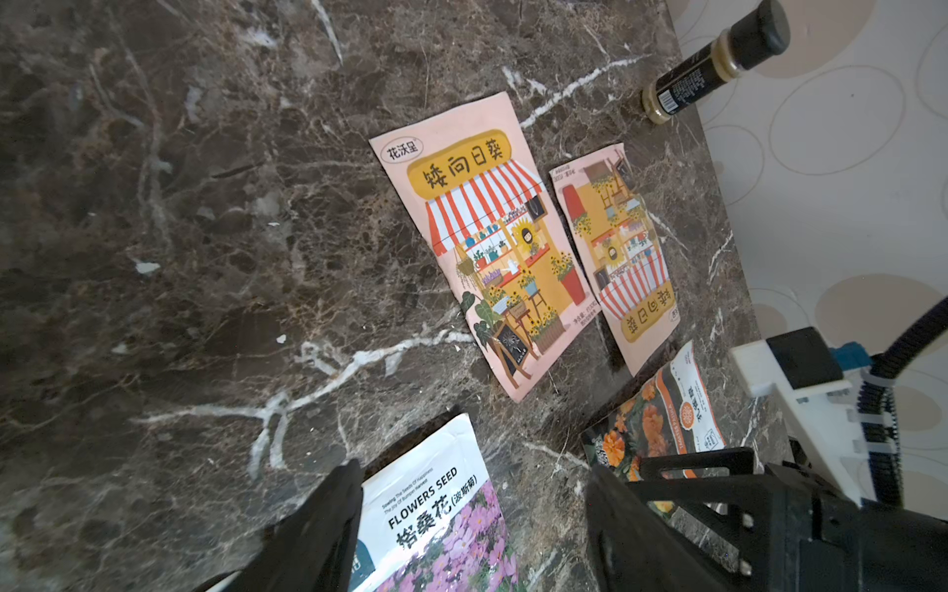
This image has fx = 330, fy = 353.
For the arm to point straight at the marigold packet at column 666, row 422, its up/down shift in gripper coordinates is 148 mm down.
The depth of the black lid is 257 mm.
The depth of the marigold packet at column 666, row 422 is 306 mm.
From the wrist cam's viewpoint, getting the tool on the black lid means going up.
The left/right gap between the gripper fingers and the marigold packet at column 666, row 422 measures 183 mm to the right.
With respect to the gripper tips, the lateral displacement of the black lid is 228 mm to the right.
